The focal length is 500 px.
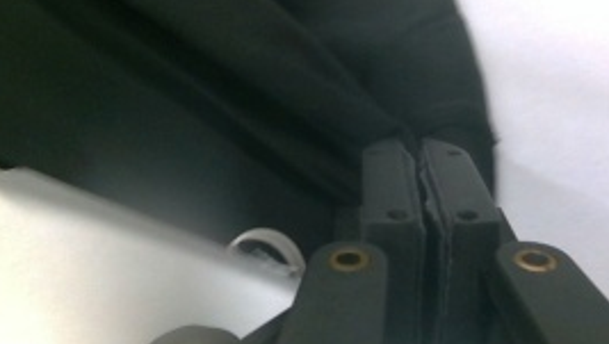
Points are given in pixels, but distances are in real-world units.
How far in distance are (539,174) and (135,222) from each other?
11.8 centimetres

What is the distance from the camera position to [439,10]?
166mm

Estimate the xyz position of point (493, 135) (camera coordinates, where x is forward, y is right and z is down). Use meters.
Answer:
(0.141, 0.056, -0.011)

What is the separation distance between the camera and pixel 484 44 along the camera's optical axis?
6.38 inches

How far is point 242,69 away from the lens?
14.1 cm

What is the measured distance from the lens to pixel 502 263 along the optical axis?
0.219ft

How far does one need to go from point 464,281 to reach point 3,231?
153 millimetres

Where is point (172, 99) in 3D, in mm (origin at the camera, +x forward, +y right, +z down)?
(151, -38, -22)

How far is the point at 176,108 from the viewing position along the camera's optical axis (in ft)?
0.491

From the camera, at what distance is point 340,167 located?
0.423 feet

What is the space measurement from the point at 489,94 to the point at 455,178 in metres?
0.077

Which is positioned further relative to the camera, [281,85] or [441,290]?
[281,85]

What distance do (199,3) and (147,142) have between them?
4.4 cm

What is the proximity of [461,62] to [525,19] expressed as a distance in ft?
0.115

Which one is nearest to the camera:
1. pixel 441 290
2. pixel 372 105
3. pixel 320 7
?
pixel 441 290

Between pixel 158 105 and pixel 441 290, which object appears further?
pixel 158 105

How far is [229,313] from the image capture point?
0.415 feet

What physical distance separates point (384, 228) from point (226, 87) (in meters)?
0.083

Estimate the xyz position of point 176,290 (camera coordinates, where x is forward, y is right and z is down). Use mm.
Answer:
(144, -35, 33)

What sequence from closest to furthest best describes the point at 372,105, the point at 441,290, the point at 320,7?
1. the point at 441,290
2. the point at 372,105
3. the point at 320,7

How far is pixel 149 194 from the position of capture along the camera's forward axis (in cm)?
15.0

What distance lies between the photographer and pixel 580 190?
0.128m

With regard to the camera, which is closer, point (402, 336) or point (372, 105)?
point (402, 336)
